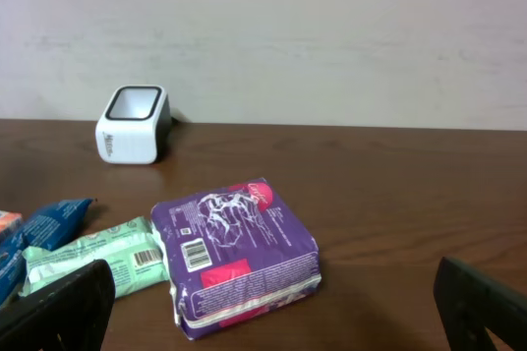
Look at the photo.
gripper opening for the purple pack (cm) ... 11.9
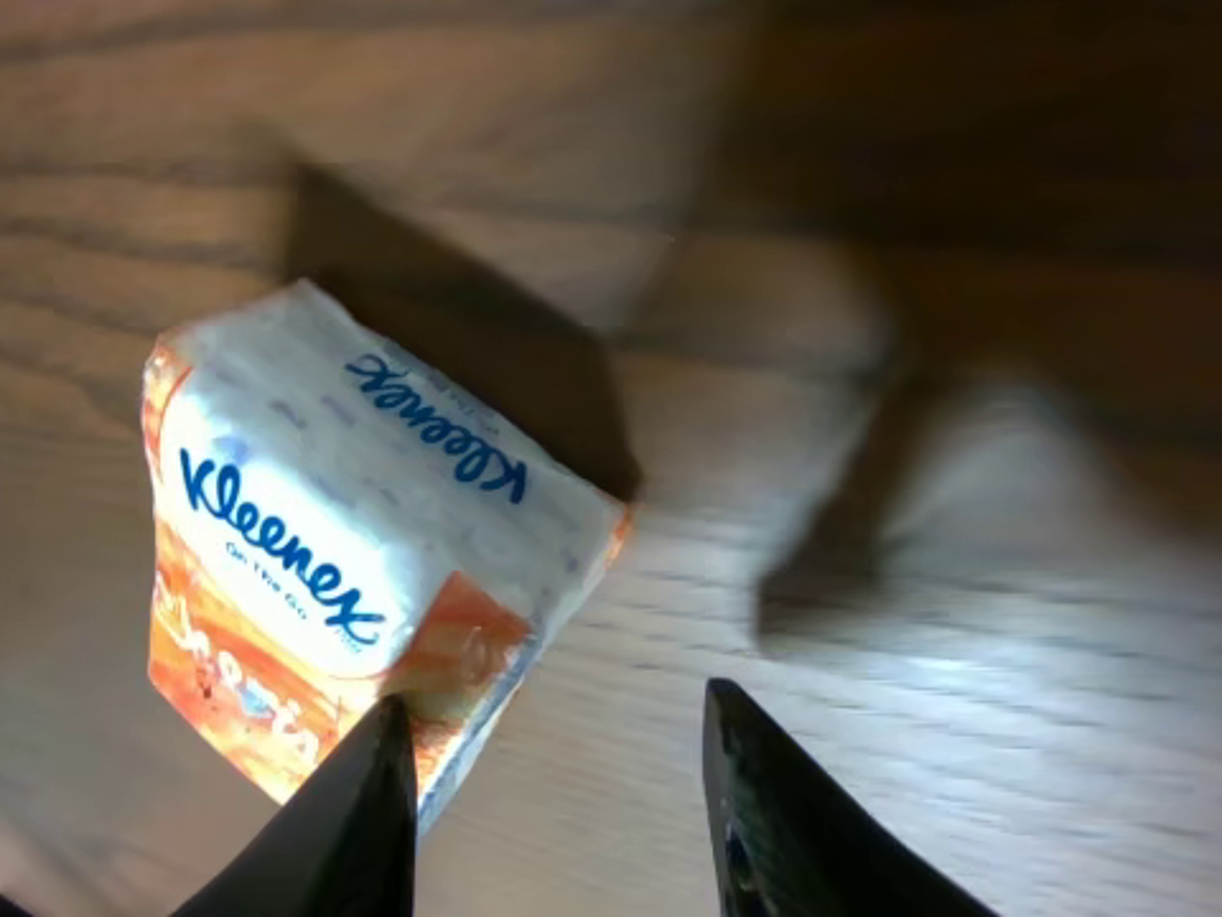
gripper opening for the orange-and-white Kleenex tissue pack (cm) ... 5.1
